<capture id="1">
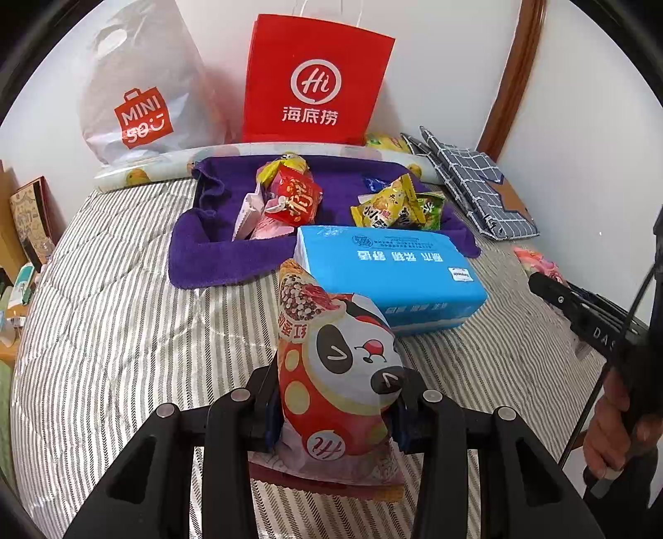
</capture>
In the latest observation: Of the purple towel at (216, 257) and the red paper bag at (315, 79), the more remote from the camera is the red paper bag.
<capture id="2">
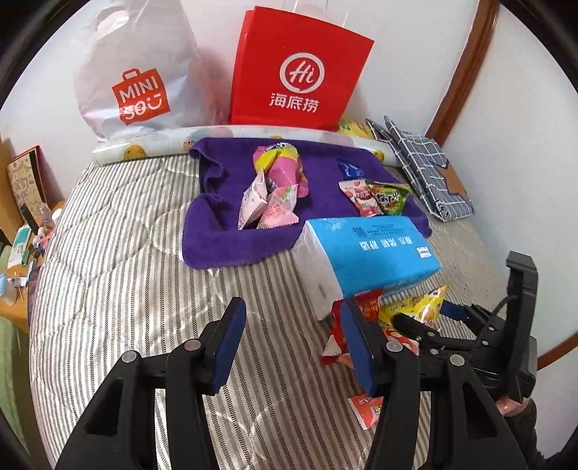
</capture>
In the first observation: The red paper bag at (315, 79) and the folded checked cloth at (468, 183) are three hundred twenty-eight millimetres apart.
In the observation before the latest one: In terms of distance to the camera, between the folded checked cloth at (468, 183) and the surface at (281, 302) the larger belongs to the folded checked cloth at (468, 183).
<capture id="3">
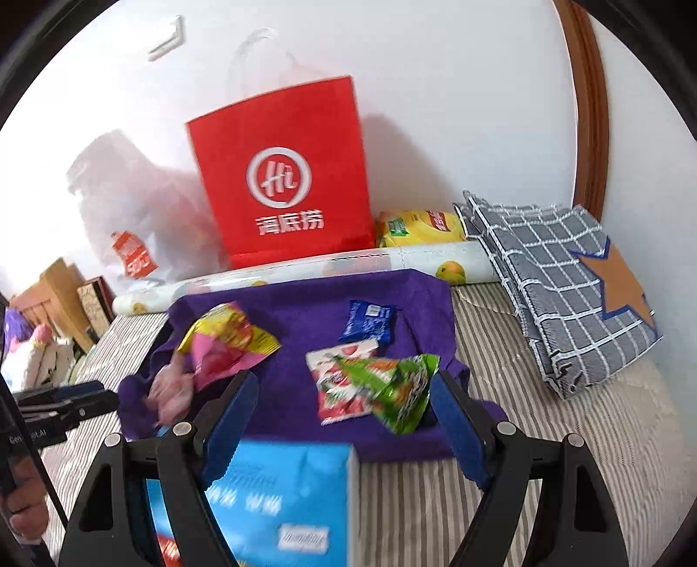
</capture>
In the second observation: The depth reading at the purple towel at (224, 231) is two hundred one millimetres.
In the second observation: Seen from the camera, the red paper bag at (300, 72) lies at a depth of three hundred fourteen millimetres.
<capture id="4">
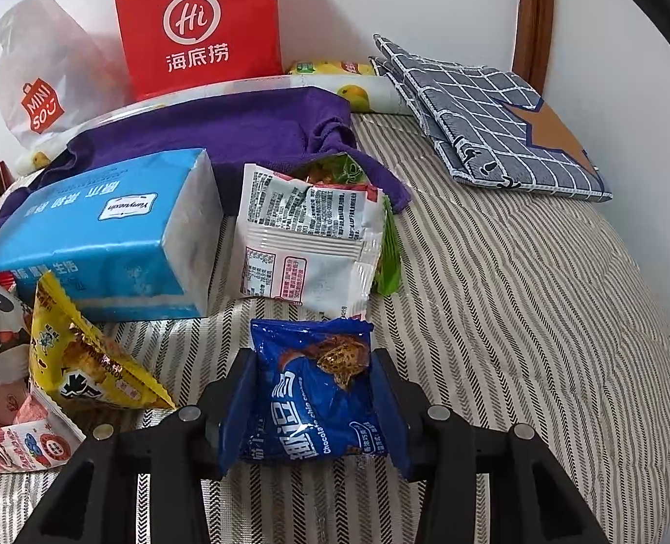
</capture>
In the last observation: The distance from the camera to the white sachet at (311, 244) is one hundred thirty millimetres.
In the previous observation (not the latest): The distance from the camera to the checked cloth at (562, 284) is two hundred fifty-three millimetres.
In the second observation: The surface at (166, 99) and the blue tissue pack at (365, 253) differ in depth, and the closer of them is the blue tissue pack at (365, 253).
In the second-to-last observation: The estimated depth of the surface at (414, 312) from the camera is two hundred eighty-three millimetres.
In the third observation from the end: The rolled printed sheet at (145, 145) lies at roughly two hundred seventy-one millimetres from the camera.
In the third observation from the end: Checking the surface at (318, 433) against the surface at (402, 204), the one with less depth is the surface at (318, 433).
